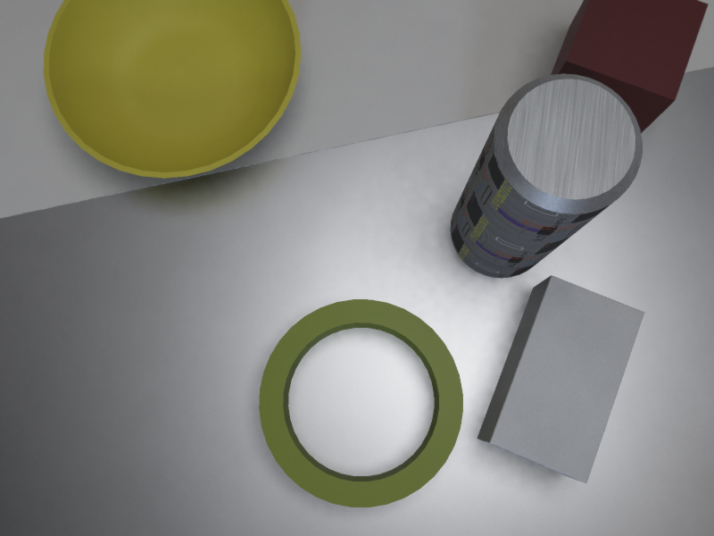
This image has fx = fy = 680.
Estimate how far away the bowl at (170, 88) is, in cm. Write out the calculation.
True size ≈ 12.8 cm
Edge pixels: (46, 88), (294, 88)
Size in the image = 294 - 46 = 248 px
Depth = focal length * true size / size in the image = 680 * 12.8 / 248 = 35.1 cm
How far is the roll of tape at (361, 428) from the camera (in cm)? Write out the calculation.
True size ≈ 9.9 cm
Edge pixels: (361, 299), (361, 506)
Size in the image = 506 - 299 = 207 px
Depth = focal length * true size / size in the image = 680 * 9.9 / 207 = 32.5 cm
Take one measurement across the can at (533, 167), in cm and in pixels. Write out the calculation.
True size ≈ 5.2 cm
Edge pixels: (496, 121), (580, 227)
Size in the image = sqrt((580 - 496)^2 + (227 - 121)^2) = 135 px
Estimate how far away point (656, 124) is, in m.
0.38
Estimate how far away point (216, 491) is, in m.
0.35
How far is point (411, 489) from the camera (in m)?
0.32
